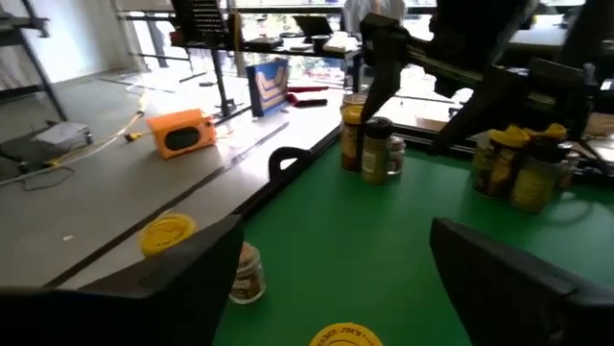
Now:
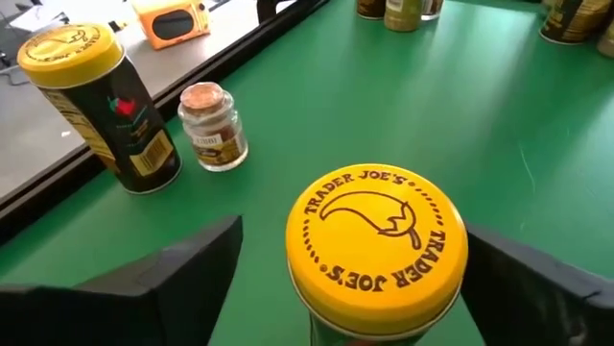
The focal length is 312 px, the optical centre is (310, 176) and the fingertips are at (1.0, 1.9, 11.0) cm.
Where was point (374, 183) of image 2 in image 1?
[348, 335]
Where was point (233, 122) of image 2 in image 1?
[258, 269]
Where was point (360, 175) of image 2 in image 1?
[340, 330]
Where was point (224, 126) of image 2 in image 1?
[252, 272]
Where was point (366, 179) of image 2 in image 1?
[344, 332]
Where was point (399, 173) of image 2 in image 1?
[362, 331]
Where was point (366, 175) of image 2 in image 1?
[343, 330]
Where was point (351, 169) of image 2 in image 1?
[336, 326]
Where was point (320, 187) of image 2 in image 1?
[321, 337]
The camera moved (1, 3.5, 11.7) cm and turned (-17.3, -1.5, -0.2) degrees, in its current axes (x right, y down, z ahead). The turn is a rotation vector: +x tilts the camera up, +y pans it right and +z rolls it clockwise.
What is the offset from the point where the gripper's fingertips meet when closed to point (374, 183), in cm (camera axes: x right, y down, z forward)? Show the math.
In image 1: (348, 335)
Lens distortion: small
Without the rotation = (348, 335) rotated by (17.3, 1.5, 0.2) degrees = (352, 230)
Shift in y = 230 - 183 = 47 px
Pixels from centre = 230 - 176 = 54 px
Depth = (focal length * move down - pixels from centre * move ahead) / shift = (312 * 3.5 - 54 * 11.7) / 47 = (1092 - 631.8) / 47 = 460.2 / 47 = 9.8 cm
Right of the camera = (x - centre x) * depth / focal length = (374 - 310) * 9.8 / 312 = 2.0 cm
Down from the camera = (y - centre y) * depth / focal length = (183 - 176) * 9.8 / 312 = 0.2 cm
From the fingertips = (right, down, depth) - fingertips = (2.0, 0.2, 9.8) - (1.0, 1.9, 11.0) = (1.0, -1.7, -1.2) cm
Would the fingertips close on that exact spot? no
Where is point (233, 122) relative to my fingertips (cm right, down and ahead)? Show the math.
In image 1: (258, 269)
Lens distortion: small
Without the rotation = (258, 269) rotated by (17.3, 1.5, 0.2) degrees = (268, 172)
Shift in y = 172 - 122 = 50 px
Pixels from centre = 172 - 176 = -4 px
Depth = (focal length * move down - pixels from centre * move ahead) / shift = (312 * 3.5 - (-4) * 11.7) / 50 = (1092 - (-46.8)) / 50 = 1138.8 / 50 = 22.8 cm
Right of the camera = (x - centre x) * depth / focal length = (233 - 310) * 22.8 / 312 = -5.6 cm
Down from the camera = (y - centre y) * depth / focal length = (122 - 176) * 22.8 / 312 = -3.9 cm
From the fingertips = (right, down, depth) - fingertips = (-5.6, -3.9, 22.8) - (1.0, 1.9, 11.0) = (-6.6, -5.8, 11.8) cm
Would the fingertips close on that exact spot? no
